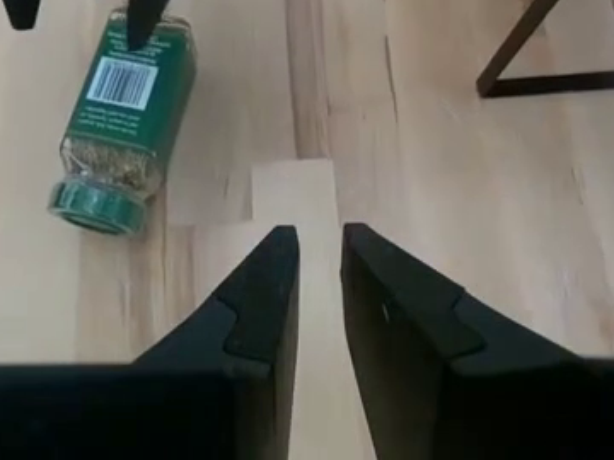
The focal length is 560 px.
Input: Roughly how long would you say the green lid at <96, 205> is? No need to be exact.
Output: 0.04 m
